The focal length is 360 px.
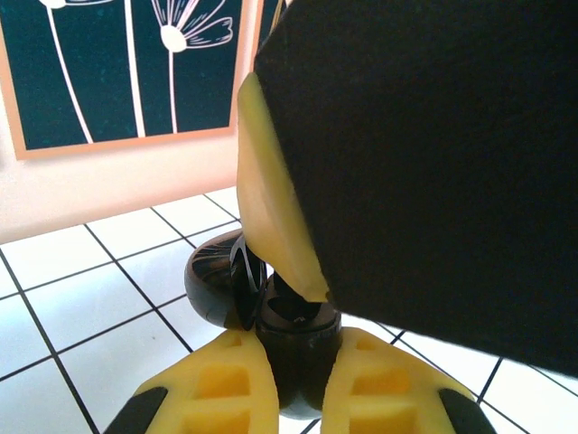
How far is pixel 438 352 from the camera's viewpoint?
41.6cm

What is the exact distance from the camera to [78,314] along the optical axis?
14.54 inches

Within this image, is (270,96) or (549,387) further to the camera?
(549,387)

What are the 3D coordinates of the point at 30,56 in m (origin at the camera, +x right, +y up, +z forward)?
(-0.278, 0.175, 0.382)

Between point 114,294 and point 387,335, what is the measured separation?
0.321m

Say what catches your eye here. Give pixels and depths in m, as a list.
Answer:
- black charging case (294, 322): 0.080 m

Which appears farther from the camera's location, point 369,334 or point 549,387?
point 549,387

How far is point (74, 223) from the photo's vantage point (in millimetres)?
502

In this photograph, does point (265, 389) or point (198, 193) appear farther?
point (198, 193)

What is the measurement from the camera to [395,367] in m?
0.069

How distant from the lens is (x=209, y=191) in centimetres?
66.8

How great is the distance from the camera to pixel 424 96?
36 mm

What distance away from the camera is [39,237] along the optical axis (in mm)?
459

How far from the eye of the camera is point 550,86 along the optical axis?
3.0 centimetres

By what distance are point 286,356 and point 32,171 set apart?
1.578ft

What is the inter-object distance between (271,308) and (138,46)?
48.4 cm

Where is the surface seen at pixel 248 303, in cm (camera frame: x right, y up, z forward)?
(-0.9, -2.0, 8.6)

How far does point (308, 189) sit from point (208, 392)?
47 millimetres
